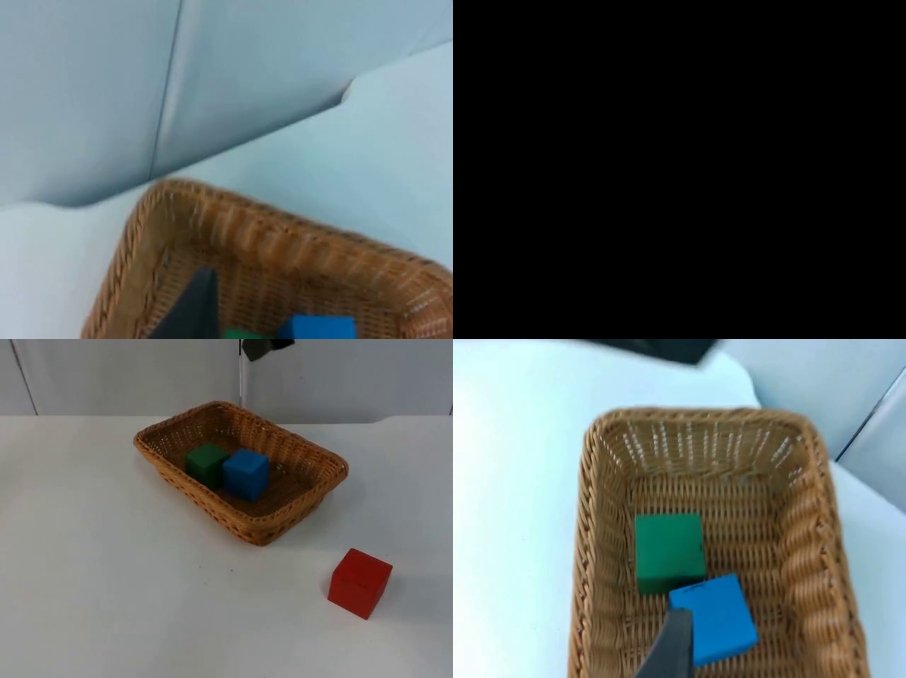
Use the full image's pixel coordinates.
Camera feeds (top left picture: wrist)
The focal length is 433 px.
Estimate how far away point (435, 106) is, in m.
0.58
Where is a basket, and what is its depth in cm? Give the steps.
Position in the image: (234, 227)
Opposite edges: (112, 258), (424, 258)
Span in the image = 424 - 112 = 312 px
Actual span ≈ 26.1 cm
Distance from the camera = focal length * actual span / span in the image = 433 * 26.1 / 312 = 36.2 cm
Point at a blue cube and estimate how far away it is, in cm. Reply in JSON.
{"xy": [316, 329], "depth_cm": 33.2}
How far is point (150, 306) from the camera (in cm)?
36.1
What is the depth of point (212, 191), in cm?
36.2
